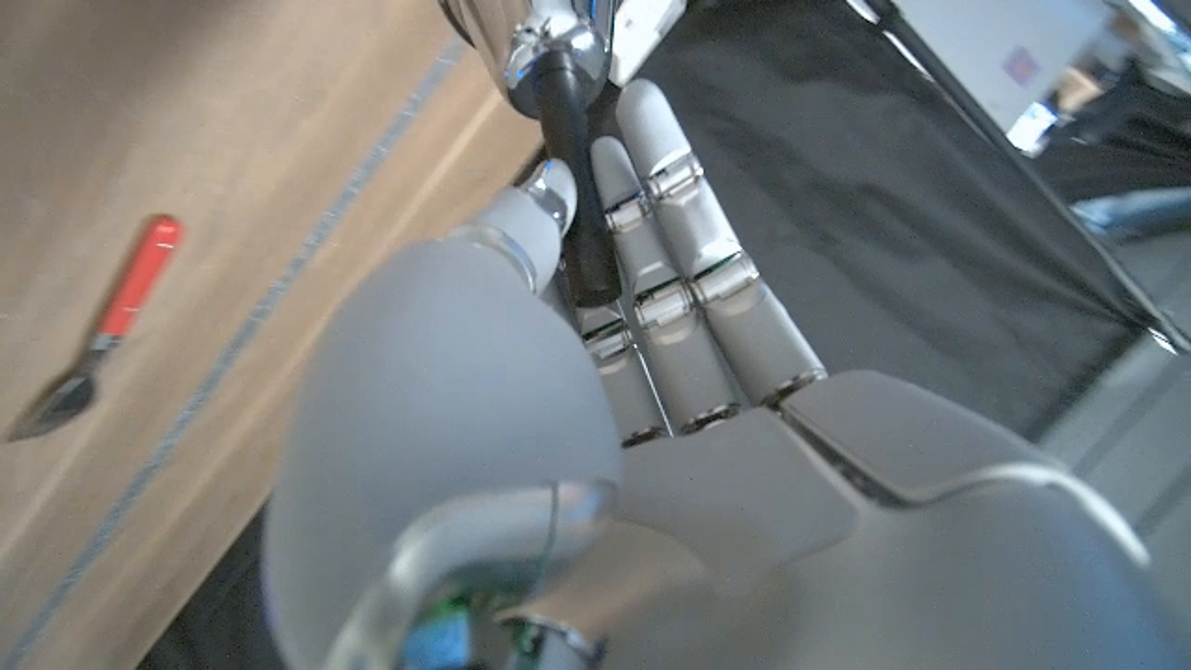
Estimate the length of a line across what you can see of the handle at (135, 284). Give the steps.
Physical size ≈ 9.0 cm
Edges: (108, 334), (172, 218)
Size in the image = sqrt((172 - 108)^2 + (334 - 218)^2) = 132 px
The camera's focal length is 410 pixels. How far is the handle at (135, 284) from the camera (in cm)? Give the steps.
Depth = focal length * physical size / size in the image = 410 * 9.0 / 132 = 28.0 cm
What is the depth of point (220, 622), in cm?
71.1
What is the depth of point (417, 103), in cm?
38.9
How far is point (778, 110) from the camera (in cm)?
58.6
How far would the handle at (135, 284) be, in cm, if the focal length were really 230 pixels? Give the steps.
Depth = focal length * physical size / size in the image = 230 * 9.0 / 132 = 15.7 cm
